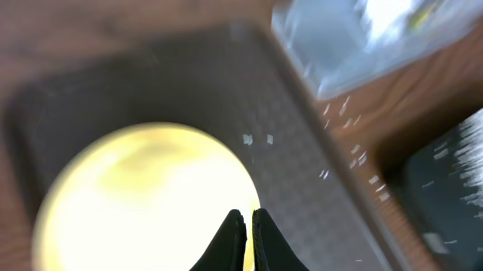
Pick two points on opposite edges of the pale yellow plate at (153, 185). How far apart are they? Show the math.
True size: about 20.4 cm
Edges: (46, 197), (257, 197)
Size in pixels = 257 - 46 = 211 px
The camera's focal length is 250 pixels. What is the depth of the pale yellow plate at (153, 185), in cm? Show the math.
Distance = focal length * true size / size in pixels = 250 * 20.4 / 211 = 24.2 cm
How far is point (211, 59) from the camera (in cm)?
30.7
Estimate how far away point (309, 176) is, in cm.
28.5
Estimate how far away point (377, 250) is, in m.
0.275
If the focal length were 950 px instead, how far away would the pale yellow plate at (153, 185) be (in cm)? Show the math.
Distance = focal length * true size / size in pixels = 950 * 20.4 / 211 = 91.8 cm
